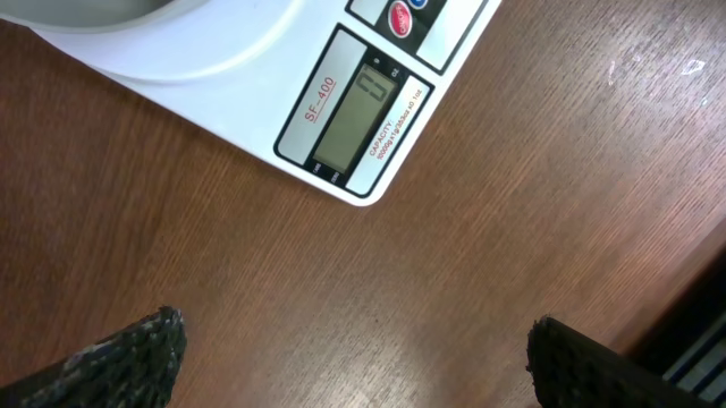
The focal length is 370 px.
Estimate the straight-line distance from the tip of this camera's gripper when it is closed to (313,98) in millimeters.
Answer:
119

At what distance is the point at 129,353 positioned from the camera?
2.95 inches

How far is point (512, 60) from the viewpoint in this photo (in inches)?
7.73

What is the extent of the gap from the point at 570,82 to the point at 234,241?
0.691ft

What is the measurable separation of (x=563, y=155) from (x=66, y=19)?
0.232 m

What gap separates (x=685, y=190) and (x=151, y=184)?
12.48 inches

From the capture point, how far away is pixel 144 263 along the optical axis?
218 millimetres

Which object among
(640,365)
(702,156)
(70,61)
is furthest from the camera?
(640,365)

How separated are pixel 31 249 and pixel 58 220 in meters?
0.026

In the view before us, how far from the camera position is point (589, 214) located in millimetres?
225

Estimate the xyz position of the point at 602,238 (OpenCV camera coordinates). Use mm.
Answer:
(150, 21, 230)

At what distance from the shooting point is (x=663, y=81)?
204 millimetres

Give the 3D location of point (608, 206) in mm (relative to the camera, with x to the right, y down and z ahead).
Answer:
(150, 1, 224)

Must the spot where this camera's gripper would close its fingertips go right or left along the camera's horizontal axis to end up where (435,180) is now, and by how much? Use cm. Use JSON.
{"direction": "right", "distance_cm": 4.2}

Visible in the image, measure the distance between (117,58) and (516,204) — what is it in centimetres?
21.4

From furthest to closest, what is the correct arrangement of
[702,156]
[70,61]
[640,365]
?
[640,365] → [702,156] → [70,61]

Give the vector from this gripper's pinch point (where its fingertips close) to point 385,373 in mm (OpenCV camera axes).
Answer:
(15, 81, 154)

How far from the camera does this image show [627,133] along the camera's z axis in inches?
8.31

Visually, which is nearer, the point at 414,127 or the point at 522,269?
the point at 414,127

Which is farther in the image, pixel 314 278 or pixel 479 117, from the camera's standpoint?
pixel 314 278

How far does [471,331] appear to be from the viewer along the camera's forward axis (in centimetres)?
24.4

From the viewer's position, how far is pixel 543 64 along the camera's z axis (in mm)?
198

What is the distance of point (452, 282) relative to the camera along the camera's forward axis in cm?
23.3

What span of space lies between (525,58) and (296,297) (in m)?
0.191

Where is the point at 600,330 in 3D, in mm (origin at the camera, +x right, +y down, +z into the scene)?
(162, 86, 250)

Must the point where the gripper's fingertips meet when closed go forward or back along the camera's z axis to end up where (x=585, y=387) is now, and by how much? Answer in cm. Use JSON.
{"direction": "back", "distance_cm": 2.0}

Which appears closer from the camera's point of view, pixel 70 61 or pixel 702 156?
pixel 70 61
